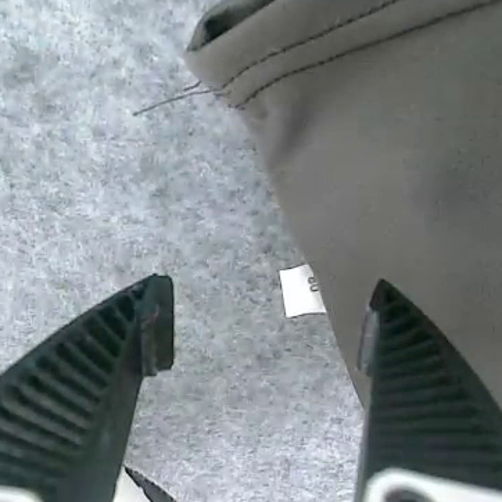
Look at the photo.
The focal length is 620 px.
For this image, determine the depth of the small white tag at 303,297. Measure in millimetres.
175 mm

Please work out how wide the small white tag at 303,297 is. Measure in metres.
0.010 m

